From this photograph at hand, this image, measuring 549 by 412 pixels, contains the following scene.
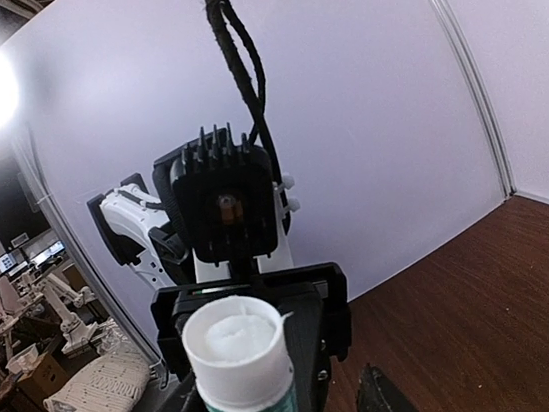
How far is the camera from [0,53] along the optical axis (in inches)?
21.90

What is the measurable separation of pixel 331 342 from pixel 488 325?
425mm

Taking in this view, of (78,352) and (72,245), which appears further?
(78,352)

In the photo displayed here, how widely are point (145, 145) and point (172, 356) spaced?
1.860 feet

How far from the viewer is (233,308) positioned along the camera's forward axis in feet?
0.233

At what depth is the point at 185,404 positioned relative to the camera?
0.070 meters

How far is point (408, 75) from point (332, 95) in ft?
0.629

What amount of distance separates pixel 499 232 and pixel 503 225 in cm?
2.9

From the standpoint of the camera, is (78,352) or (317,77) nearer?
(317,77)

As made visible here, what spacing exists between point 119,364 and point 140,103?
0.629 meters

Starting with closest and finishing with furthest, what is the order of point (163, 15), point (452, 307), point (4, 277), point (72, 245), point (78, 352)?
point (452, 307)
point (163, 15)
point (72, 245)
point (78, 352)
point (4, 277)

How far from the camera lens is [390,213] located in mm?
743

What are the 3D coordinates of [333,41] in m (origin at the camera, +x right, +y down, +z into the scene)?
(0.124, -0.347, 0.651)

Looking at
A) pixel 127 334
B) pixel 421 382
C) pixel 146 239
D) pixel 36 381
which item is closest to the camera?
pixel 146 239

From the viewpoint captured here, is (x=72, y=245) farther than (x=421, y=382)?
Yes

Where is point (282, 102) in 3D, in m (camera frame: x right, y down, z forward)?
(0.016, -0.210, 0.666)

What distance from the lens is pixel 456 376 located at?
398 millimetres

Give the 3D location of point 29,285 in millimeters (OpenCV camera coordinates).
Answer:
(-2912, 946, 3228)

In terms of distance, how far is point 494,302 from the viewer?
475mm

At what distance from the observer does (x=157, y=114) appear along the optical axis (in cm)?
64.1

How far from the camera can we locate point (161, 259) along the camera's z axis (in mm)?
292

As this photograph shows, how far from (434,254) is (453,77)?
424mm

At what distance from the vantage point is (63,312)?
1.155 metres
